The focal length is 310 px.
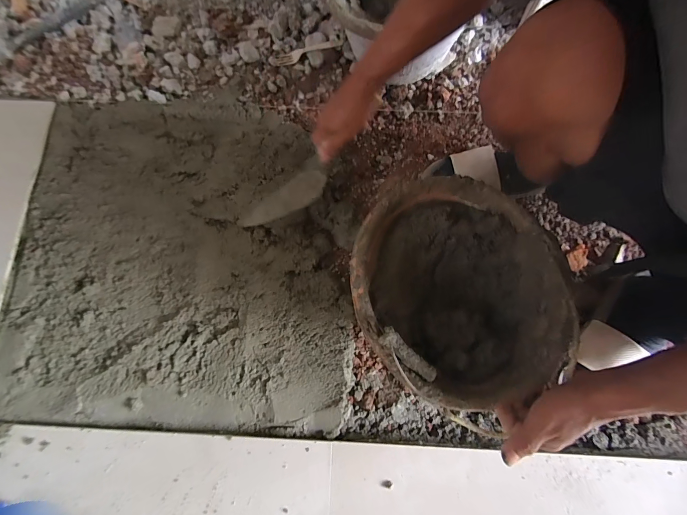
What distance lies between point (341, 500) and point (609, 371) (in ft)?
1.336

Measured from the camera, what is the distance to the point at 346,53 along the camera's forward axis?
25.99 inches

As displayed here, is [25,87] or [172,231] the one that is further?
[25,87]

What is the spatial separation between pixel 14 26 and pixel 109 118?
0.339 meters

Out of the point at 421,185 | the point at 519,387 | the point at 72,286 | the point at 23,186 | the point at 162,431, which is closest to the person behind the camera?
the point at 519,387

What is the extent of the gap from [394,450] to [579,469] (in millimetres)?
286

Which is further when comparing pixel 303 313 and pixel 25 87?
pixel 25 87

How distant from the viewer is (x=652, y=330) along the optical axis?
486mm

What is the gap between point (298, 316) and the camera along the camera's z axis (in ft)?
1.798

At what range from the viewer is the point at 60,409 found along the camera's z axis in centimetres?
51.1

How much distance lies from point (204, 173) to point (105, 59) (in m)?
0.366

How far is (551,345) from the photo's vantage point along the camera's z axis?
14.27 inches

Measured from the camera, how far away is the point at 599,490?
0.470m

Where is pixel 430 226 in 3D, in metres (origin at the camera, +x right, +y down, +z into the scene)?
(0.123, -0.044, 0.441)

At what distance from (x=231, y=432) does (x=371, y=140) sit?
59.1cm

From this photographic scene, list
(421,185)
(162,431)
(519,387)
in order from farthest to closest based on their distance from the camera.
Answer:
(162,431) → (421,185) → (519,387)

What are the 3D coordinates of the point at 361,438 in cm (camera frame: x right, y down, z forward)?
(3.0, 30.0, 51.5)

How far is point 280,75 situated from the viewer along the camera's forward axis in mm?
668

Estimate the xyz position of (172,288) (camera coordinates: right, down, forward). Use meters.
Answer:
(-0.305, 0.055, 0.556)

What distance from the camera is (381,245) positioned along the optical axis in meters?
0.443

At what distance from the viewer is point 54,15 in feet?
2.235

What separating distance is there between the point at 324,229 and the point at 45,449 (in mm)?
573
